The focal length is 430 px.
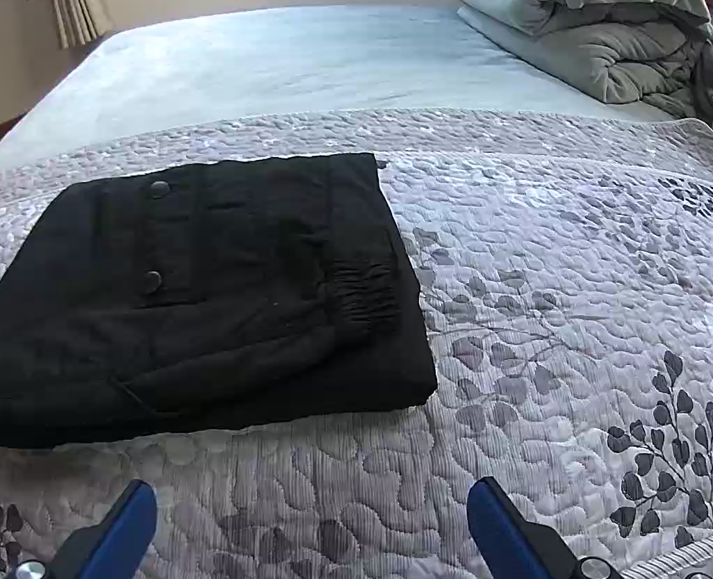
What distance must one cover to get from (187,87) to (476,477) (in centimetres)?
82.9

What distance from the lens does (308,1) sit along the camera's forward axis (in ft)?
4.705

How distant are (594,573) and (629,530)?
0.773 ft

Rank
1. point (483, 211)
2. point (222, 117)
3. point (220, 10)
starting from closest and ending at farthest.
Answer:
point (483, 211), point (222, 117), point (220, 10)

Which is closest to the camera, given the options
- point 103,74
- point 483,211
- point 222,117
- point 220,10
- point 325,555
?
point 325,555

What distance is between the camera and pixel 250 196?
11.44 inches

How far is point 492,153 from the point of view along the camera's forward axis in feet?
1.740

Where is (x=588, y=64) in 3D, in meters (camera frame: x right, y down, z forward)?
(0.493, -0.494, 0.715)

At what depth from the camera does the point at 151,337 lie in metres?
0.228

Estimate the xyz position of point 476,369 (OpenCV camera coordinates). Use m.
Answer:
(0.088, 0.055, 0.298)

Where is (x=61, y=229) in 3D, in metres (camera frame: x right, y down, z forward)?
(-0.235, -0.059, 0.285)

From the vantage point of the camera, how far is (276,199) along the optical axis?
289 mm

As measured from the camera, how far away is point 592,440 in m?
0.260

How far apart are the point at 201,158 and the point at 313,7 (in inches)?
39.64

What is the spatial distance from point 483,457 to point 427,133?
1.493ft

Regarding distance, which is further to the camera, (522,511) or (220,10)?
(220,10)

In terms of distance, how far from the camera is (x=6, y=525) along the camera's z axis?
0.191 metres

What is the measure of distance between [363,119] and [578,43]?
1.838ft

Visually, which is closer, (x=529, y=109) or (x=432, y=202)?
(x=432, y=202)

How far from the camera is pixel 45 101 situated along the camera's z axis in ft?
2.667

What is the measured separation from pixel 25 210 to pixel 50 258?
0.312m

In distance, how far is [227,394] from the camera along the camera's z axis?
21.3cm

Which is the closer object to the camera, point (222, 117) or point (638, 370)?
point (638, 370)
